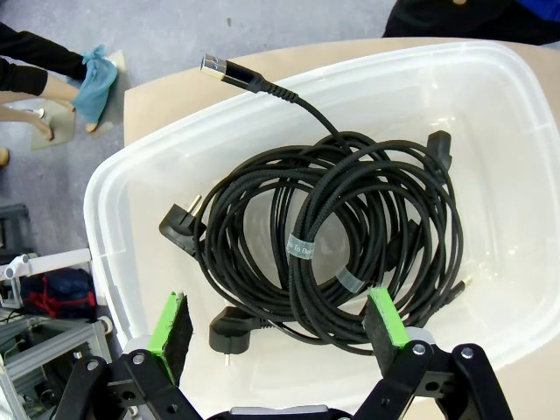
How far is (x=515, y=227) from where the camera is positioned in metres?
0.215

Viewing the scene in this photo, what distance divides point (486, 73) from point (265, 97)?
154 mm

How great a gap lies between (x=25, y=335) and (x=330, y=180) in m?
1.891

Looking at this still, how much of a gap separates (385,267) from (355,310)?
0.078 meters

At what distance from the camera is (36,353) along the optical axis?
84.8cm

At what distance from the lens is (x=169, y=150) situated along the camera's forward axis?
20.5 cm

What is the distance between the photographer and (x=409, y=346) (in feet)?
0.306

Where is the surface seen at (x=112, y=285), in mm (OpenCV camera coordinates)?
(-121, 50, 204)

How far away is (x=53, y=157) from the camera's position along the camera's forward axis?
1.409 meters

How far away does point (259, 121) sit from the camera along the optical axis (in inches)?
7.93

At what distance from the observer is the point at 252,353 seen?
0.278m

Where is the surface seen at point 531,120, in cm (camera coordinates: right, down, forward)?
(17.1, -6.5, 15.8)

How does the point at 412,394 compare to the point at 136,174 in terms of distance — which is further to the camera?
the point at 136,174

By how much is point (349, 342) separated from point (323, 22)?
1.291 metres

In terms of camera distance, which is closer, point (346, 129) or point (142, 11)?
point (346, 129)

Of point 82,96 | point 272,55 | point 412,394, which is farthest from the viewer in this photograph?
point 82,96

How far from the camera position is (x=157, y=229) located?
0.279 m

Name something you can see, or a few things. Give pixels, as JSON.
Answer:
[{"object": "cables", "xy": [350, 237]}]
